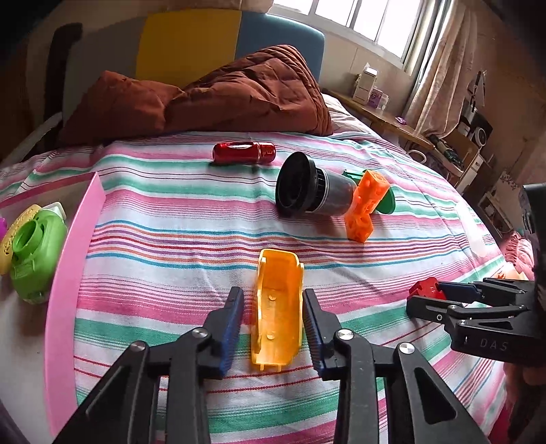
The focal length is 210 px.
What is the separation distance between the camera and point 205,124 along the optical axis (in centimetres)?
25.5

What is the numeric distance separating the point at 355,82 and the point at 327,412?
1.41 m

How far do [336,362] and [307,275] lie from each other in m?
0.09

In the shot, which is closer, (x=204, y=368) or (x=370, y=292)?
(x=204, y=368)

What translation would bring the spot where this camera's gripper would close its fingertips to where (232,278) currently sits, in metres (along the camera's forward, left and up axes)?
(0.003, 0.025, 0.009)

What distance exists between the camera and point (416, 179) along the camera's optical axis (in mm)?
365

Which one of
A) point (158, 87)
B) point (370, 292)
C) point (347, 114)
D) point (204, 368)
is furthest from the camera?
point (347, 114)

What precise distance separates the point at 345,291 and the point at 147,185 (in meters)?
0.20

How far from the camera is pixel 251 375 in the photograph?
0.10 metres

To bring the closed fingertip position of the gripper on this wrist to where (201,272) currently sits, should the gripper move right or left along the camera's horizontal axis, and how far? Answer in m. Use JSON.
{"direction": "left", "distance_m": 0.045}

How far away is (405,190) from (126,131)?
44.6cm

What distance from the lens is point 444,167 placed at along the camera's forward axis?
1.11 meters

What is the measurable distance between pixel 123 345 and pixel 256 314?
0.08 metres

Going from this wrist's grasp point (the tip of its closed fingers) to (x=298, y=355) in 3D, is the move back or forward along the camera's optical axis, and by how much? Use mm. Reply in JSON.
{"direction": "back", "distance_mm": 22}

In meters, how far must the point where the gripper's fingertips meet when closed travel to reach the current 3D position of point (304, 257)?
0.04

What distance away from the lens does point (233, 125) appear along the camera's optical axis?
27.4cm

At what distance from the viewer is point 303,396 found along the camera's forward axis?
0.09m

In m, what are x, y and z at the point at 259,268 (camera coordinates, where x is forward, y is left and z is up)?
(0.127, 0.007, -0.018)

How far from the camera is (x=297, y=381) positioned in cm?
9.7

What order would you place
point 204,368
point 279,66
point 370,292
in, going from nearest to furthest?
1. point 204,368
2. point 370,292
3. point 279,66

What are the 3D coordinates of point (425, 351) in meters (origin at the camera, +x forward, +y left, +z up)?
(0.120, -0.129, -0.094)

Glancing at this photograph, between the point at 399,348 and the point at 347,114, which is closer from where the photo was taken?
the point at 399,348

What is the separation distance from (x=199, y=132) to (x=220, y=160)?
0.334ft

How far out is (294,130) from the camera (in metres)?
0.33

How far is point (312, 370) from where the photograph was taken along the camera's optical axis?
103 millimetres

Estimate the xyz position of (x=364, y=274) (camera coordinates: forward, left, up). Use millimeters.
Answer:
(165, -80, -30)

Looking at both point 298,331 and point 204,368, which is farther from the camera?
point 298,331
